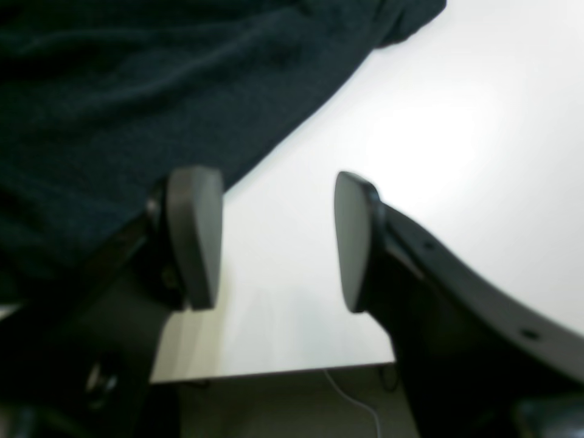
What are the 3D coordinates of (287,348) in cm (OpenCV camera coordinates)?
(-0.2, 6.0, 15.5)

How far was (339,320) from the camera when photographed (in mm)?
164

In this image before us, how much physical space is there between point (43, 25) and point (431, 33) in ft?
0.715

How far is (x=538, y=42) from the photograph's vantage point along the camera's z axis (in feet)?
0.748

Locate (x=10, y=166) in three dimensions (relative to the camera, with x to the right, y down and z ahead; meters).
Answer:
(-0.129, -0.024, 0.145)

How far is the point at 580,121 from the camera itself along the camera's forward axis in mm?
223

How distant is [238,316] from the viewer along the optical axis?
0.153 m

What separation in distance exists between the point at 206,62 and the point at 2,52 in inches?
3.72

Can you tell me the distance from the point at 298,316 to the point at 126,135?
122mm

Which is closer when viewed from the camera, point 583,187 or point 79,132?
point 79,132

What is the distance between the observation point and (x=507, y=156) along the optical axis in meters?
0.203

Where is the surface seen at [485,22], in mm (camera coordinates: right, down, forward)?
(125, -128, 221)

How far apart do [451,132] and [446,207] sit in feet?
0.149

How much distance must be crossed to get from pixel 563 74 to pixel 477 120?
0.083 meters

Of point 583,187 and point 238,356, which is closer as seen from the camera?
point 238,356

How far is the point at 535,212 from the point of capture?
0.201 m

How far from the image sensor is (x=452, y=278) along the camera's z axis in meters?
0.065

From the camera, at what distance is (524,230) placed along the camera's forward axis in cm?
19.7

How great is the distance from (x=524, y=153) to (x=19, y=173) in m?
0.272

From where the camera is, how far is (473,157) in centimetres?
19.7
